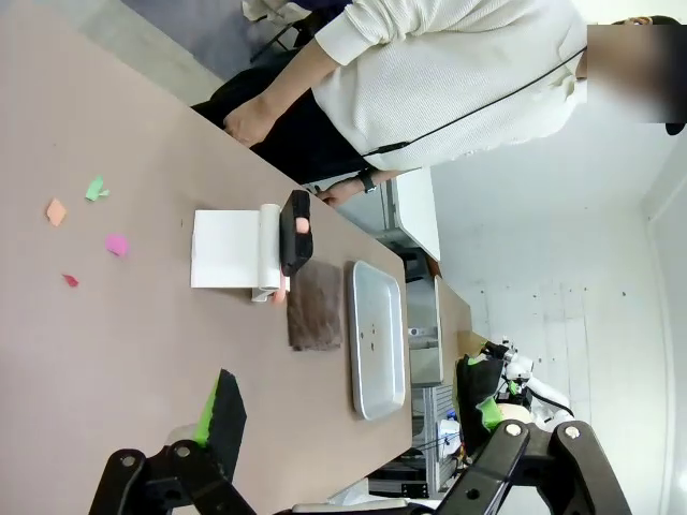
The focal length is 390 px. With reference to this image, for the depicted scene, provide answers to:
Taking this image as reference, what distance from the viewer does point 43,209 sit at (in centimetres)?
28.3

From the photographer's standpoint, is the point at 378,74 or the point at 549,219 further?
the point at 549,219

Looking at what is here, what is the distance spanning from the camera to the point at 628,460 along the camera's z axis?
9.557 ft

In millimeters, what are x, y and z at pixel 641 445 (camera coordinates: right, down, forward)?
(2945, 1707, 2889)

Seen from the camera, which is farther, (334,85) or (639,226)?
(639,226)

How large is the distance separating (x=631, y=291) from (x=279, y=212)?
417.3 centimetres

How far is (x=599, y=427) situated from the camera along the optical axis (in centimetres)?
317.4

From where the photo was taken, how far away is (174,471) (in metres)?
0.09

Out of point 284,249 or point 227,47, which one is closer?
point 284,249

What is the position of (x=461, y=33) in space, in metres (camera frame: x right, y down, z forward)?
(0.196, -0.435, 0.580)

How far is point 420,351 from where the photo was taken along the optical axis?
3774 millimetres

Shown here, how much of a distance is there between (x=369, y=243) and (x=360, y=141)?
1.066 ft

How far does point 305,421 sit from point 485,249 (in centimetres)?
394.4

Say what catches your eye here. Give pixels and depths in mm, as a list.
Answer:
- scraps (116, 245): 363 mm
- table (107, 323): 342 mm

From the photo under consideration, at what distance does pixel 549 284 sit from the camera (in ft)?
12.45

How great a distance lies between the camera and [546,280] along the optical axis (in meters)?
3.82

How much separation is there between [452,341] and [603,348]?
2187 millimetres

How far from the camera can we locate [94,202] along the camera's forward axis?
13.35 inches
